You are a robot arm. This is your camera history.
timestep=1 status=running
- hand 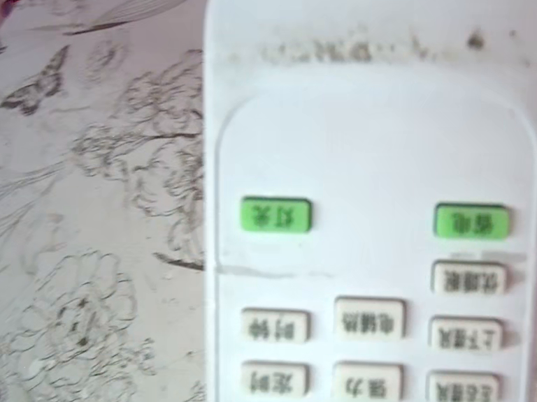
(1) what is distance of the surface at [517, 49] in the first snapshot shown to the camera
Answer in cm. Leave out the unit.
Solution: 6.9
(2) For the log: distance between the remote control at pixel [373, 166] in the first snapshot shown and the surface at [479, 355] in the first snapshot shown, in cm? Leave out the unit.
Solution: 3.2
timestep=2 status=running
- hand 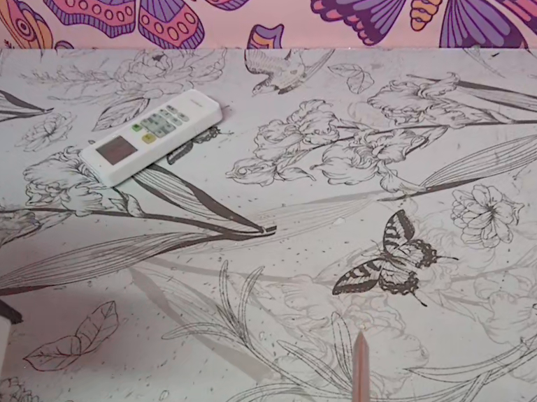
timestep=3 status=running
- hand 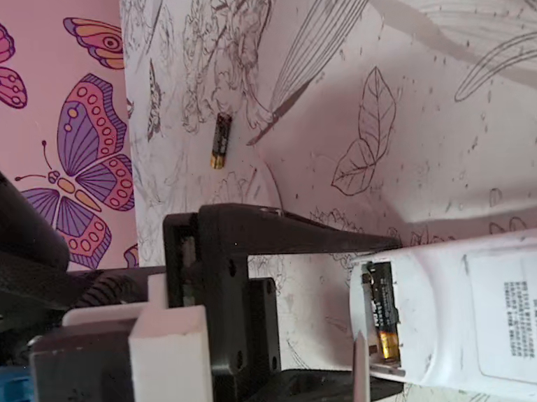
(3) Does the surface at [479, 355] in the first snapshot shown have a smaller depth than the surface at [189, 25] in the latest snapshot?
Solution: yes
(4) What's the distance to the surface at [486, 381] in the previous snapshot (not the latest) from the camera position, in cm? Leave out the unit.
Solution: 25.4
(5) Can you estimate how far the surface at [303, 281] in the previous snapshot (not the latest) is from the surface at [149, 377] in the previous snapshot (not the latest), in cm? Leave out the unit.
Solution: 11.8
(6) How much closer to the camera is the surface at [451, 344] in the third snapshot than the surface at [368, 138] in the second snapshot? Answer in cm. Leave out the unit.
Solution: 27.3
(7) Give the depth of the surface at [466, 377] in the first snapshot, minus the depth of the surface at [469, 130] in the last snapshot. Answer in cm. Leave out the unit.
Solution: -11.6
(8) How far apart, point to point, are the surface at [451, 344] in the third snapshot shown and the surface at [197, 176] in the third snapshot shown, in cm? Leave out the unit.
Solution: 34.5
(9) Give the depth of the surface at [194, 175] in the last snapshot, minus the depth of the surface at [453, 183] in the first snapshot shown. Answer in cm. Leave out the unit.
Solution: 42.1
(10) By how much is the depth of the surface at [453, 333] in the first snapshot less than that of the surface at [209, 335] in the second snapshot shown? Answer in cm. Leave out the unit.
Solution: 26.1
